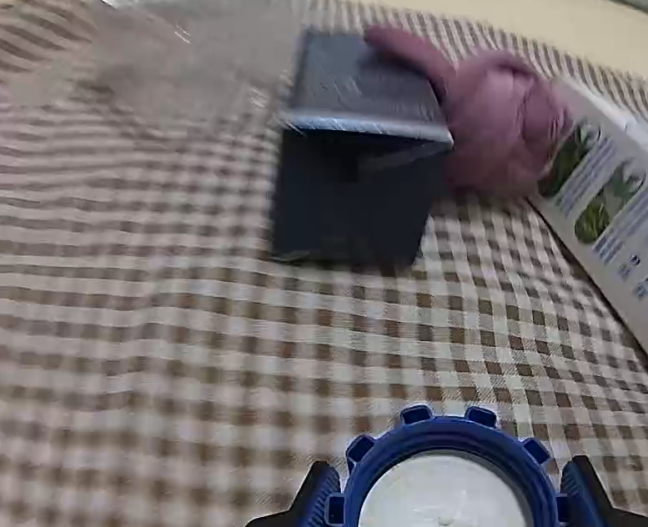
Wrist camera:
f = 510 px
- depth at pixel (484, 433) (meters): 0.107
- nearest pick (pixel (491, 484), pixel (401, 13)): pixel (491, 484)
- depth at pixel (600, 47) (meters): 0.596
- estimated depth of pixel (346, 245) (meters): 0.200
